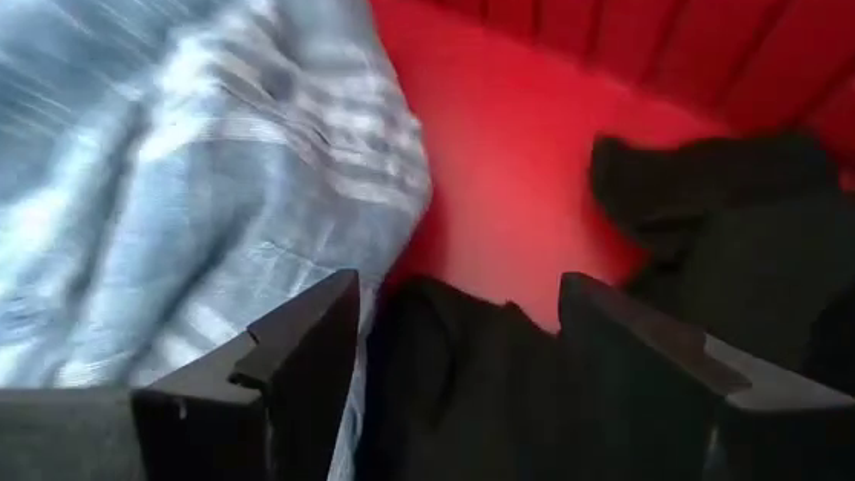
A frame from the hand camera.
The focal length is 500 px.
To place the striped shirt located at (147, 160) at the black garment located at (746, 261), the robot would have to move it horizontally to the right in the image.
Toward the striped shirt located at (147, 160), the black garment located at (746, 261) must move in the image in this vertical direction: up.
